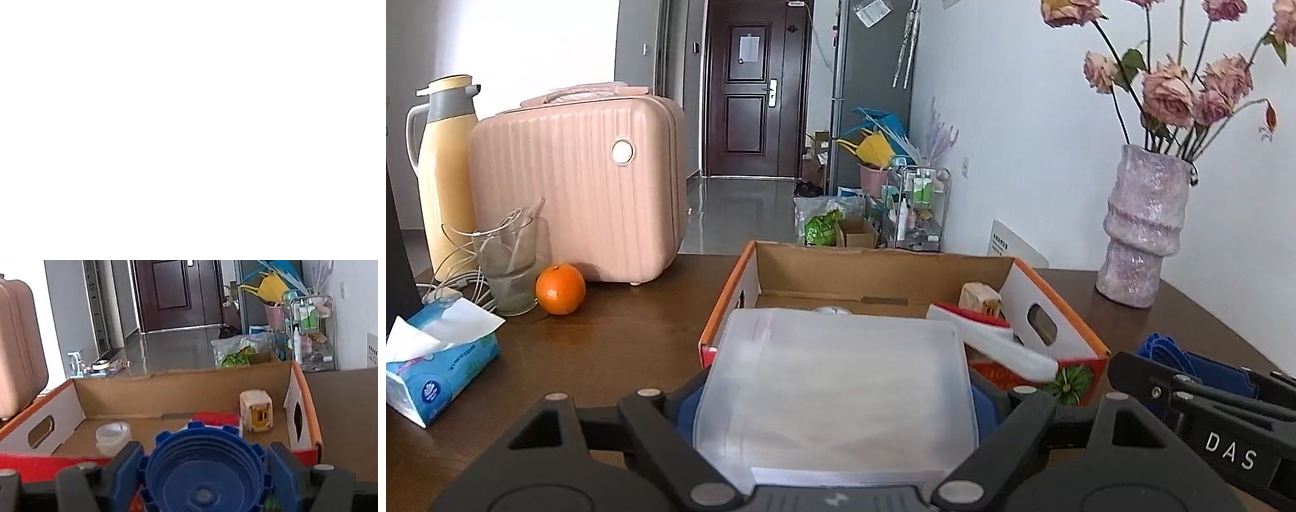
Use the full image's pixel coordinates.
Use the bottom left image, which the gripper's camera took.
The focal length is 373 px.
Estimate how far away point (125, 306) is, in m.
4.58
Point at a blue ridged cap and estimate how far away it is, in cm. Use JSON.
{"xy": [205, 471], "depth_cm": 13.5}
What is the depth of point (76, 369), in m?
2.99
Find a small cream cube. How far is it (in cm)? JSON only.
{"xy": [257, 411], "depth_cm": 44.2}
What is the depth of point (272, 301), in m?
2.57
